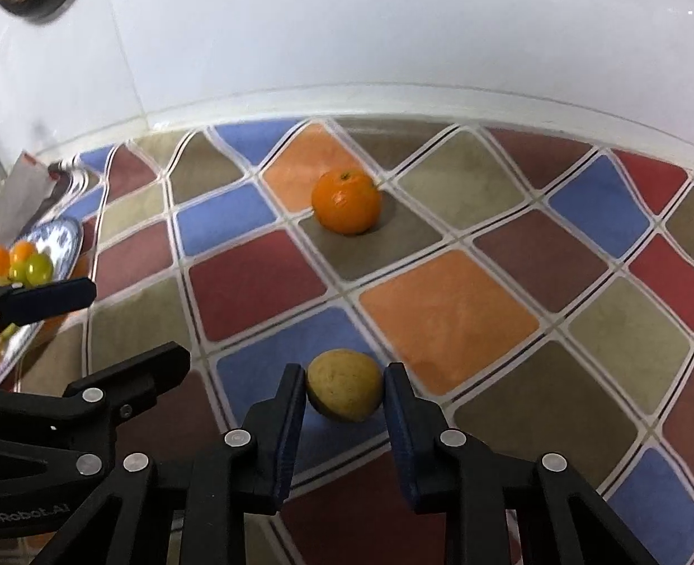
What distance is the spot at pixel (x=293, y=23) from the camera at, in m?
The estimated depth of the spot at pixel (x=293, y=23) from the camera is 0.207 meters.
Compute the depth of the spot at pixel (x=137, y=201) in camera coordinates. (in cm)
The distance from the camera to the spot at pixel (x=137, y=201) is 27.7 centimeters.
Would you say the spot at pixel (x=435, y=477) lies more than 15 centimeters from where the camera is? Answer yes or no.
no
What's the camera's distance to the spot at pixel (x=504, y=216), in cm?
The z-distance from the camera to the spot at pixel (x=504, y=216) is 20.7 centimeters.
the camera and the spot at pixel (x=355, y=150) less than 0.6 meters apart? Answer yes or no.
yes
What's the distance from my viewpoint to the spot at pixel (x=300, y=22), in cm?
The depth of the spot at pixel (x=300, y=22) is 20.6 centimeters.
